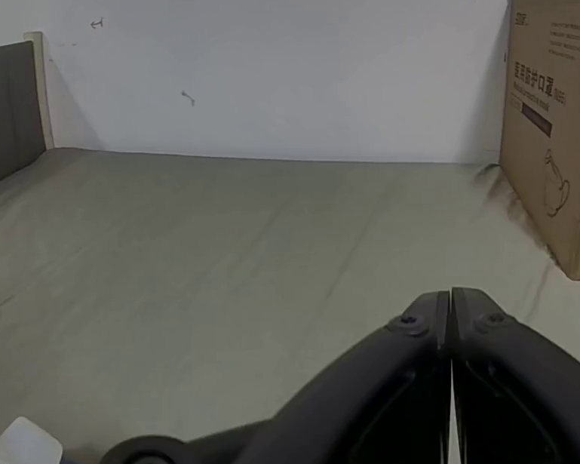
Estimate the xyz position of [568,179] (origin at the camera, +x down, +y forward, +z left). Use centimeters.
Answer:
(-7.3, 61.9, -46.7)

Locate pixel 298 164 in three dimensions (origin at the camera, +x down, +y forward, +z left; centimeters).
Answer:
(-18.4, 120.0, -2.2)

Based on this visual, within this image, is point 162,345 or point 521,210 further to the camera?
point 521,210

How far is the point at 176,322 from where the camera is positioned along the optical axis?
64.9 centimetres

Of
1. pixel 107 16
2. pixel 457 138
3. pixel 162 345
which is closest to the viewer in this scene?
pixel 162 345

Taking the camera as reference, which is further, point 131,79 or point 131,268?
point 131,79

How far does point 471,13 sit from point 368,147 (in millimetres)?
475

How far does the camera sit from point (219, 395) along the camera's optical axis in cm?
52.6

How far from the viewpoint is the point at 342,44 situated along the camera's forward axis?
1068 mm

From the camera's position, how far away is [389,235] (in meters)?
0.83

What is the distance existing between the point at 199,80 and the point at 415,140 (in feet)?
2.17

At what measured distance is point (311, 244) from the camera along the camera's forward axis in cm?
82.7

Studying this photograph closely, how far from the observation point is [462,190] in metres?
0.98

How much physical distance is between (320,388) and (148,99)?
4.479 ft

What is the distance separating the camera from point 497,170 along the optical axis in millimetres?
1069

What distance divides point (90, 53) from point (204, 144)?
1.636 ft

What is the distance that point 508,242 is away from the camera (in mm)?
749

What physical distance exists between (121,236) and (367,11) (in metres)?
0.81

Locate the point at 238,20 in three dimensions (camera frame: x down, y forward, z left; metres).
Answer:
(-0.560, 1.108, 0.173)

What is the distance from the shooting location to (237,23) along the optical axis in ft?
3.65

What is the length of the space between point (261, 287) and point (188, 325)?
13.9 cm

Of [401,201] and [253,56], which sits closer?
[401,201]

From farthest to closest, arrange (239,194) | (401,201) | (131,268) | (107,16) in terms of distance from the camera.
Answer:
(107,16) > (239,194) > (401,201) > (131,268)
